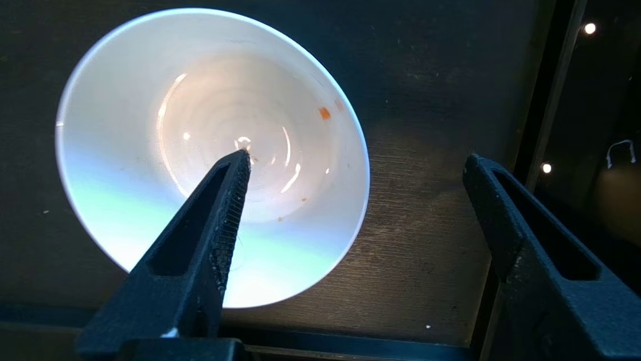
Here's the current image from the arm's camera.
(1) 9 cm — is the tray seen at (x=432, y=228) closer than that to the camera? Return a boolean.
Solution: False
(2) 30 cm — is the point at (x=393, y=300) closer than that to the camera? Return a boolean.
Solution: True
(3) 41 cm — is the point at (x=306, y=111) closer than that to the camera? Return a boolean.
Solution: True
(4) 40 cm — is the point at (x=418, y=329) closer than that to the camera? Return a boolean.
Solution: True
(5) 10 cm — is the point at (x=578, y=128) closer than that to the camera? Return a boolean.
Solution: False
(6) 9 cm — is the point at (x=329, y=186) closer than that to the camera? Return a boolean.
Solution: False
